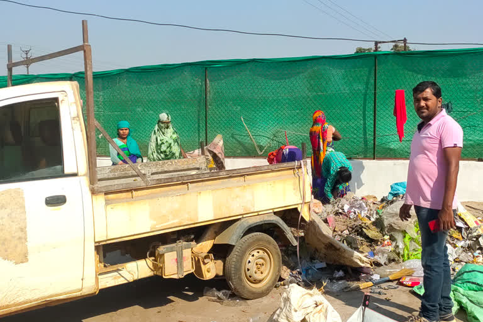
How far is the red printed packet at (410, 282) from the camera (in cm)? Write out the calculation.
Edges: (398, 281), (422, 282)
Real size ≈ 25.2 cm
Size in the image = √((422 - 398)² + (282 - 281)²) = 24 px
Focal length ≈ 500 px
Depth = focal length · real size / size in the image = 500 · 25.2 / 24 = 525.0 cm
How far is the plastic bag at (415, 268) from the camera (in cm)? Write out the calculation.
Edges: (402, 266), (422, 266)
Real size ≈ 23.2 cm
Size in the image = 422 - 402 = 20 px
Depth = focal length · real size / size in the image = 500 · 23.2 / 20 = 580.0 cm
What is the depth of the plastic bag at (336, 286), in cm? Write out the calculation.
Edges: (324, 286), (348, 286)
Real size ≈ 25.8 cm
Size in the image = 348 - 324 = 24 px
Depth = focal length · real size / size in the image = 500 · 25.8 / 24 = 537.5 cm
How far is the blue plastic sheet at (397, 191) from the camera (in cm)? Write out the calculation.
Edges: (387, 199), (406, 181)
Real size ≈ 41.8 cm
Size in the image = √((406 - 387)² + (199 - 181)²) = 26 px
Depth = focal length · real size / size in the image = 500 · 41.8 / 26 = 803.8 cm
